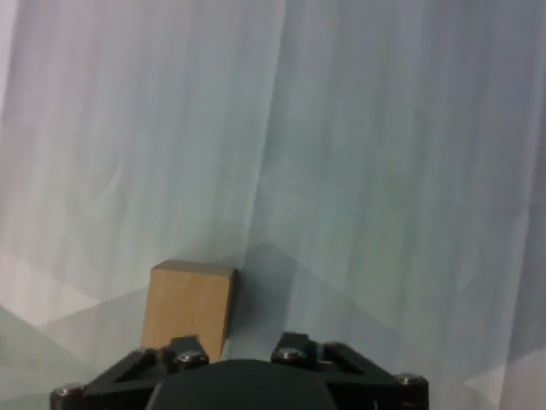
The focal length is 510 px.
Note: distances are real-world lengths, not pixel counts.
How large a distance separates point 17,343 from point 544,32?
1.670ft

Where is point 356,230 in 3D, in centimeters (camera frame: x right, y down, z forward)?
(7.0, 2.1, 43.3)

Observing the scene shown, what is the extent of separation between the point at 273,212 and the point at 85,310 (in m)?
0.176

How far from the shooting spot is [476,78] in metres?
0.438

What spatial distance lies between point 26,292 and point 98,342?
72 millimetres

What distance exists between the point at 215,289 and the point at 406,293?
0.546 feet

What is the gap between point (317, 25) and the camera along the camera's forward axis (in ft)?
1.416

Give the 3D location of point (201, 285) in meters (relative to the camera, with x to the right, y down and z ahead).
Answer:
(-0.051, 0.058, 0.369)

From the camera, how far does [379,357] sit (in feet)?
1.423

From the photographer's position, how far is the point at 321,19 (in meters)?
0.432

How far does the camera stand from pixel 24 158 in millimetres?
419

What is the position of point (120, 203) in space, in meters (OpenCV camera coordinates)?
(-0.128, -0.001, 0.423)

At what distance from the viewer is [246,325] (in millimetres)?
428

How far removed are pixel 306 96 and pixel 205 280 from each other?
0.577ft

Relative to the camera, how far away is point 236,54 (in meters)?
0.428

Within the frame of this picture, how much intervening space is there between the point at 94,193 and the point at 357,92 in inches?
9.24

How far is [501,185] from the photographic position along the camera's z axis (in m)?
0.439

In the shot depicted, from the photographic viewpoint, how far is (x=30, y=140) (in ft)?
1.376
